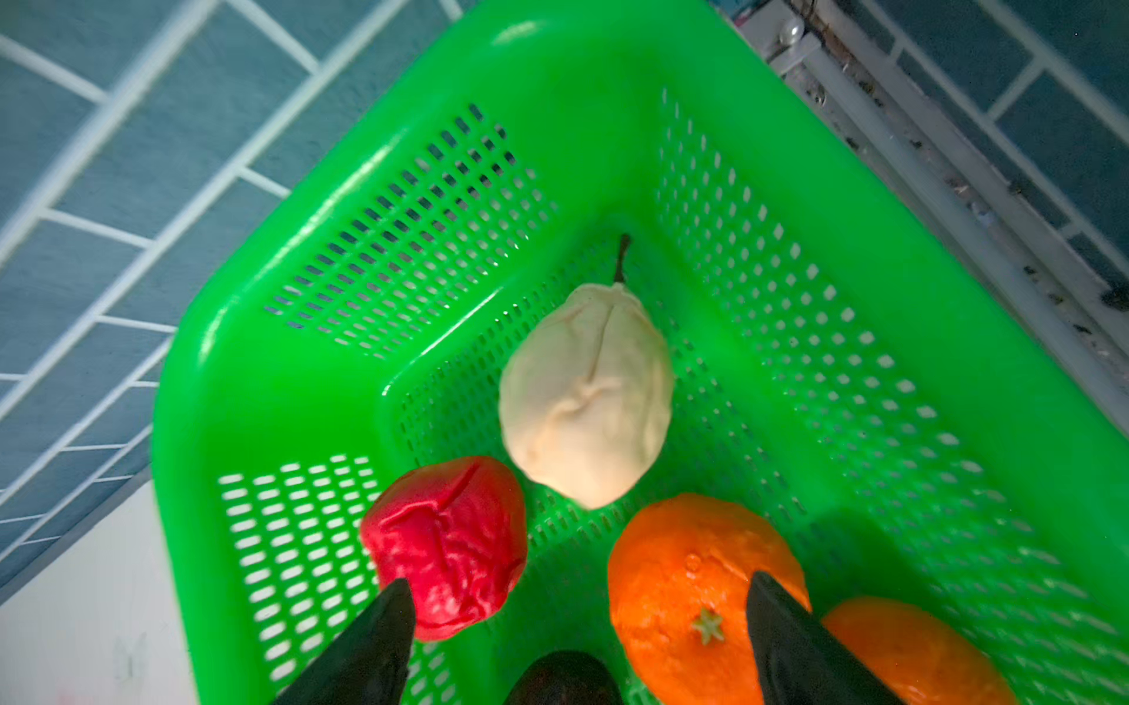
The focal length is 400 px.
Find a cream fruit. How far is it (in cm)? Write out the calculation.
Location: (587, 397)
Edges: (528, 333), (656, 460)
Apparent size = sqrt((656 - 528)**2 + (460 - 333)**2) = 180 px
Actual size ~ 6.6 cm
Distance from the camera = focal length * actual size / apparent size = 400 * 6.6 / 180 = 14.7 cm
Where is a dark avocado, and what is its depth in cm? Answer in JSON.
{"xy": [562, 677], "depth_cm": 16.0}
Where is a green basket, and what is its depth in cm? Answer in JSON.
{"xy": [256, 341], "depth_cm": 18.3}
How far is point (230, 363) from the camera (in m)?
0.179
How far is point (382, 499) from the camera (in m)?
0.170
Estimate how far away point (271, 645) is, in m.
0.158
